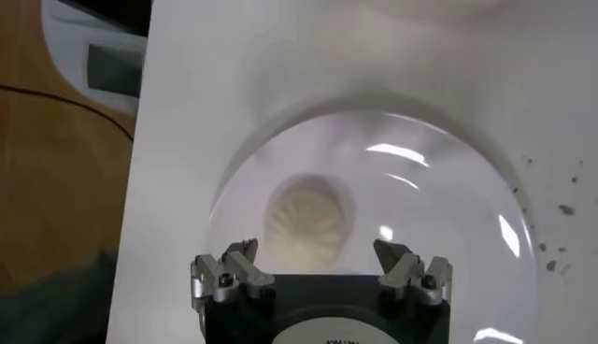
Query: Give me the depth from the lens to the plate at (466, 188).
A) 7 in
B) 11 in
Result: B) 11 in
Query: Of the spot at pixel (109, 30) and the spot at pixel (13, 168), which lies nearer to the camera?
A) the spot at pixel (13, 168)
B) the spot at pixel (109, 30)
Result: B) the spot at pixel (109, 30)
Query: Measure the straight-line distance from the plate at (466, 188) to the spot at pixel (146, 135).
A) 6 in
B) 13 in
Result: B) 13 in
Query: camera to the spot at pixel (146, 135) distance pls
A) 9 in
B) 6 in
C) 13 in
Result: C) 13 in
